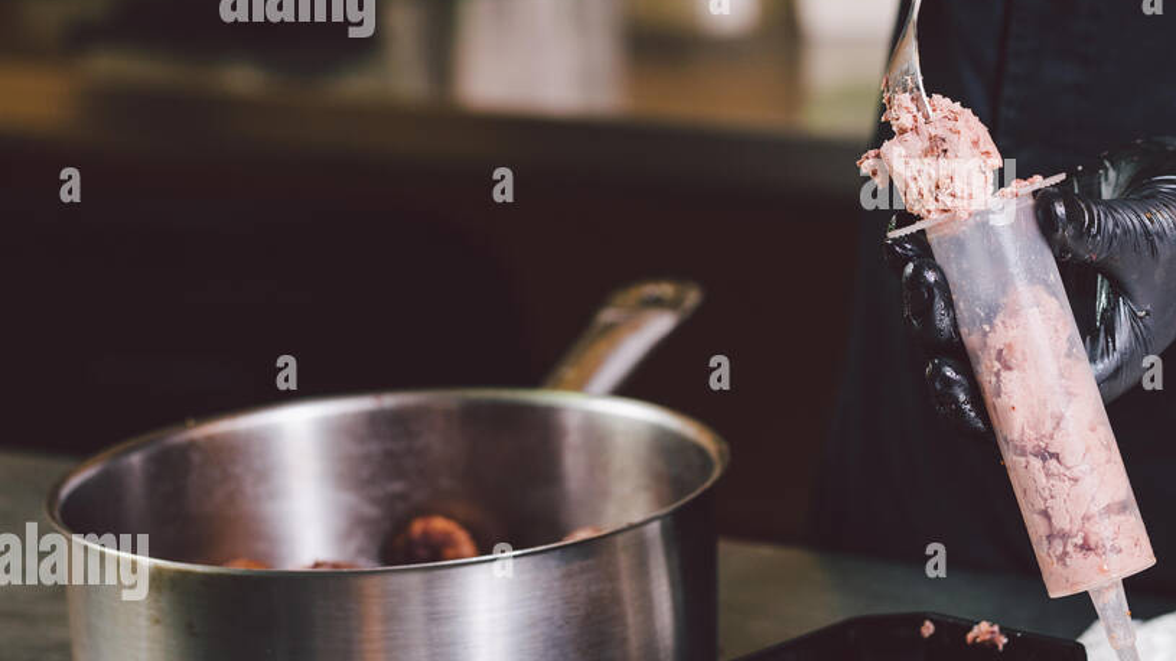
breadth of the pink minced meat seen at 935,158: 47 mm
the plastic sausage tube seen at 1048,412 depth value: 1093 mm
